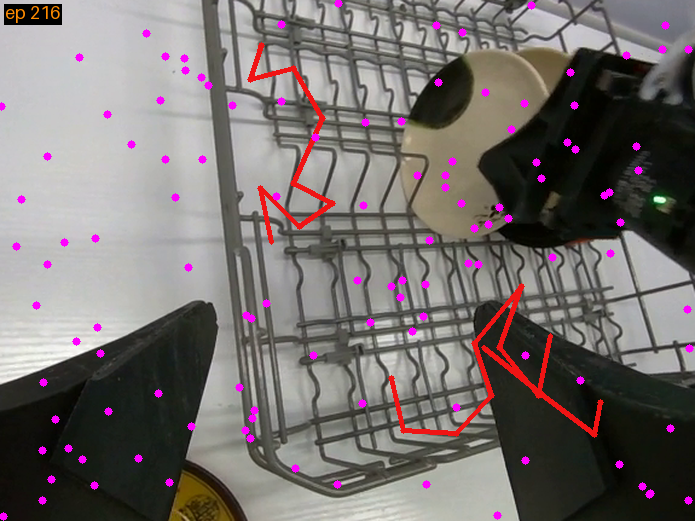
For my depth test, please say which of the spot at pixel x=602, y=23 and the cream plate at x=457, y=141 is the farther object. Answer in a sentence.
The spot at pixel x=602, y=23 lies farther out.

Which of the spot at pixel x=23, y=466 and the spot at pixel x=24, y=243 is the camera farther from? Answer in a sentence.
The spot at pixel x=24, y=243 lies farther out.

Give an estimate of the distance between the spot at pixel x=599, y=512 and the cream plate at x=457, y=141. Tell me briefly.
Just about 35.6 cm.

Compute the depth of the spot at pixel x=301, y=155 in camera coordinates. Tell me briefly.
39.5 cm from the camera.

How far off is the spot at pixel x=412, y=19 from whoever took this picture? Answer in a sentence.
That's 49.6 cm.

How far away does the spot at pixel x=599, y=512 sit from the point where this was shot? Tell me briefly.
Approximately 7.3 cm.

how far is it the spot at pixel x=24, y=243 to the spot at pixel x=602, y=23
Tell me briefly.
75.4 cm

